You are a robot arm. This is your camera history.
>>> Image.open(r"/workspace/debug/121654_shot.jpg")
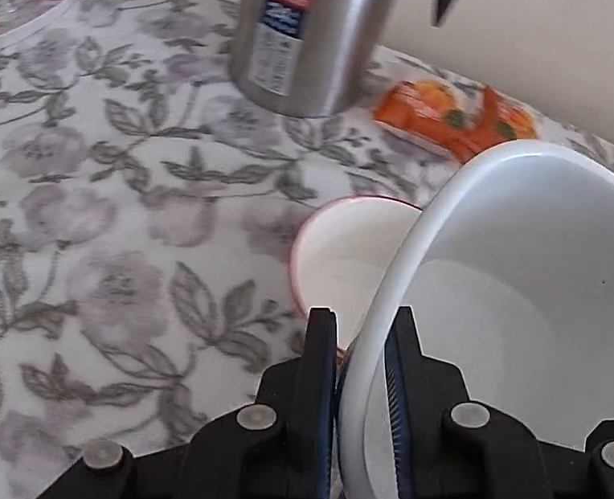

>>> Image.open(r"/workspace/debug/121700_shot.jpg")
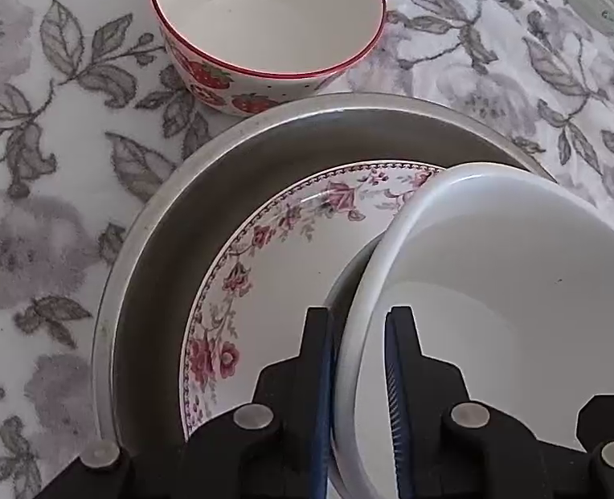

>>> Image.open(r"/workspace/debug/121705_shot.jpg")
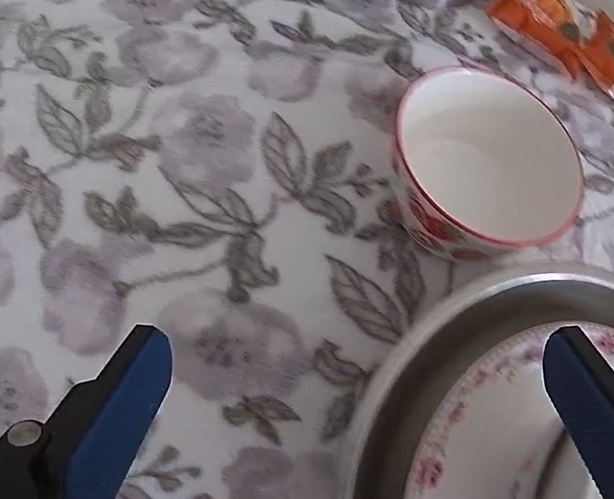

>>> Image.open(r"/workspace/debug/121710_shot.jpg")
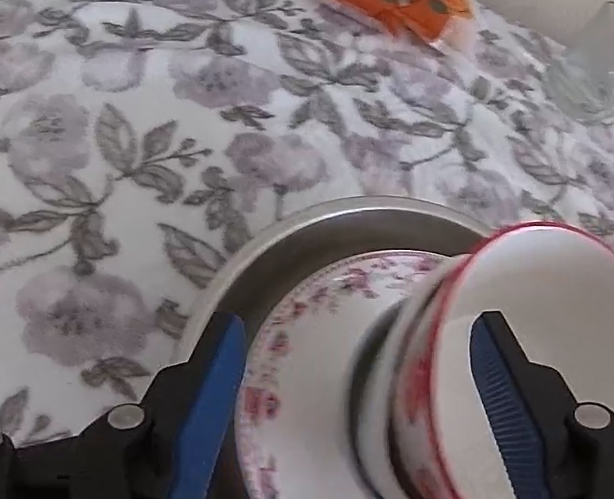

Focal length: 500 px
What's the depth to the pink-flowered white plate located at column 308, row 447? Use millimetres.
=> 224 mm
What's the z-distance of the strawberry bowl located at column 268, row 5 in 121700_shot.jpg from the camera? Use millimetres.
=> 266 mm
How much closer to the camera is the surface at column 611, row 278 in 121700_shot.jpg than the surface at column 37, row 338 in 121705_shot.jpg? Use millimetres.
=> 90 mm
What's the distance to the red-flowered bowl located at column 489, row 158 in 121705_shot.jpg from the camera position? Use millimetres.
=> 302 mm
